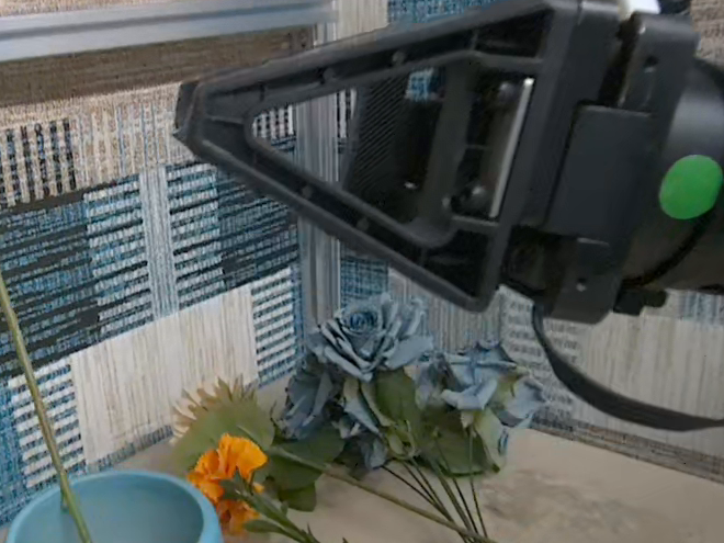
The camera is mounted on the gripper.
What is the distance between the camera and the point at (205, 60)? (in cm) Tell me briefly.
75.5 centimeters or so.
camera to the point at (29, 123) distance pls
(in cm) Tell me briefly.
Close to 59.4 centimeters.
How far does the point at (281, 260) lie from the point of view of this shot? (in cm) Tell me briefly.
Close to 89.9 centimeters.
Find the depth of the point at (373, 65). (in cm) Tell me briefly.
I'd say 18.6 centimeters.
By what amount is the point at (154, 411) deeper than the point at (0, 67)? (in cm) Tell me briefly.
Roughly 18.6 centimeters.
Compute the norm of the vector from the point at (205, 60) to the point at (387, 251). (in cm) Tell me briefly.
Roughly 61.7 centimeters in a straight line.
Need depth of the point at (387, 251) from the camera. (in cm) Tell me briefly.
It's about 19.4 centimeters away.
